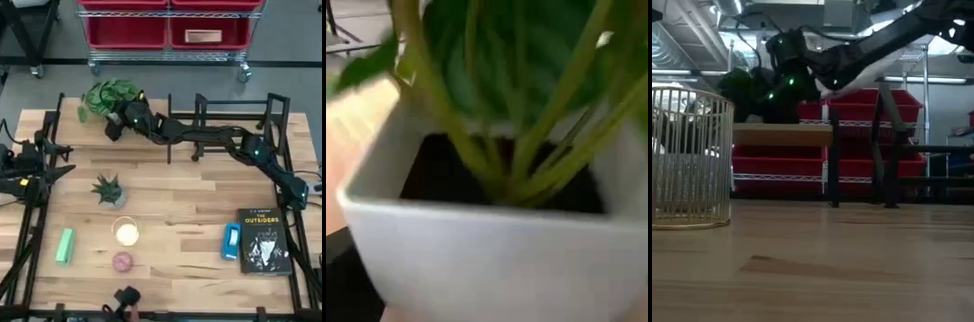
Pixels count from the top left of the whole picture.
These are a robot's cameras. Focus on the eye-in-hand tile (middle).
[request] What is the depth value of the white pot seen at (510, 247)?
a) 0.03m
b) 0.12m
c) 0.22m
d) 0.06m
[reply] d
